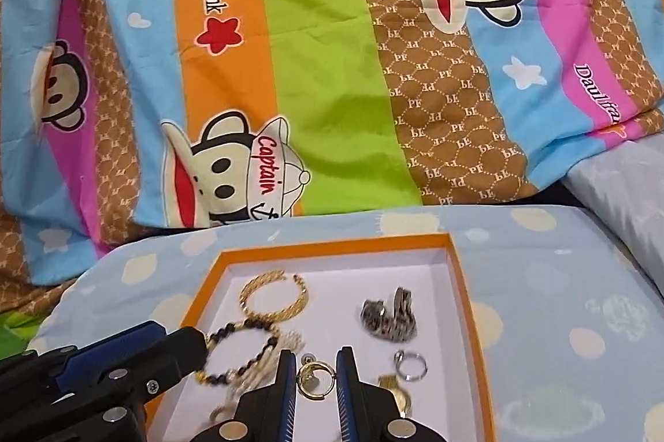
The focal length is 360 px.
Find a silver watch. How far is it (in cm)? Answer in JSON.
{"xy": [386, 319], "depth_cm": 24.7}
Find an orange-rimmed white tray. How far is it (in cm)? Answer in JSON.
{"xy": [470, 339], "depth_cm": 21.1}
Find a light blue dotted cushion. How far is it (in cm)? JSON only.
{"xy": [603, 377], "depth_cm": 17.6}
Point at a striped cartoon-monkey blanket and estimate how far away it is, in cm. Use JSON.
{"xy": [314, 59], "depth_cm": 42.4}
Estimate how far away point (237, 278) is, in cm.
33.9
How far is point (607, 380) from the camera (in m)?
0.173
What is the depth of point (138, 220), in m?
0.496
